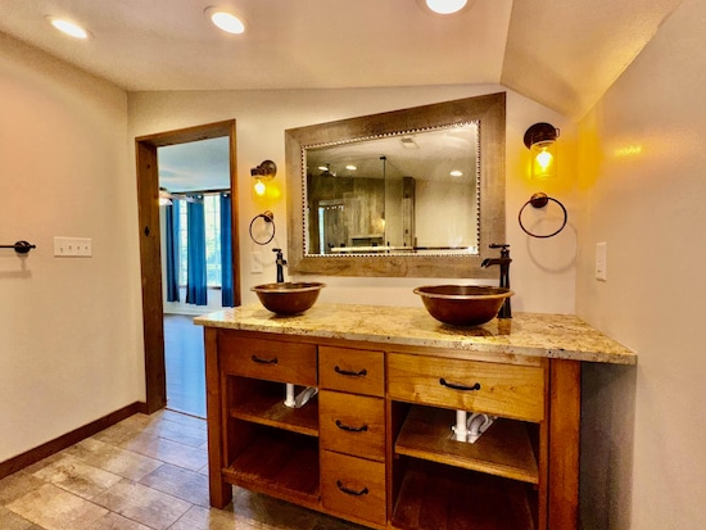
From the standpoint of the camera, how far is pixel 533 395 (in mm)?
1045

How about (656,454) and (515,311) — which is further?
(515,311)

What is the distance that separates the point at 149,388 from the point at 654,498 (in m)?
2.69

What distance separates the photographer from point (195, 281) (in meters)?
5.80

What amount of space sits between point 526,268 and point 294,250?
122cm

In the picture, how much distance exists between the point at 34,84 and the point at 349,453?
2.48 metres

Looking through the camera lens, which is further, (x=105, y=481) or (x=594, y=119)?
(x=105, y=481)

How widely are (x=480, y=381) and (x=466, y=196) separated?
896 millimetres

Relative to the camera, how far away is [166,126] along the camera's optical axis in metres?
2.19

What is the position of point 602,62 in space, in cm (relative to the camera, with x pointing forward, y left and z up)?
(108, -79, 64)

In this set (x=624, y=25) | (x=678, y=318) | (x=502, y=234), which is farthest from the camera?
(x=502, y=234)

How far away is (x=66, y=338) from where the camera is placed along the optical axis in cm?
191

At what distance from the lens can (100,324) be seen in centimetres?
211

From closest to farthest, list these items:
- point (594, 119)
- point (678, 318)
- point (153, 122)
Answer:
point (678, 318) → point (594, 119) → point (153, 122)

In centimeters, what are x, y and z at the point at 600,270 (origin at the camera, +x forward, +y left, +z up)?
(122, -88, -2)

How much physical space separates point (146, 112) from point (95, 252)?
39.9 inches

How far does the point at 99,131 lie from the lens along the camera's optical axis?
2087 mm

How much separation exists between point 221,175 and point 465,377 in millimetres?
4330

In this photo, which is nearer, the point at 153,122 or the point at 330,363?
the point at 330,363

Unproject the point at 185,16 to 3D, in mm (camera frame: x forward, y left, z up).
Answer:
(1263, 654, 968)

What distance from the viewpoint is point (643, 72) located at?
0.92m

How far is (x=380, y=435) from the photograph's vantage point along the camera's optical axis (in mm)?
1211

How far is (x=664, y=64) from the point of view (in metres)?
0.83
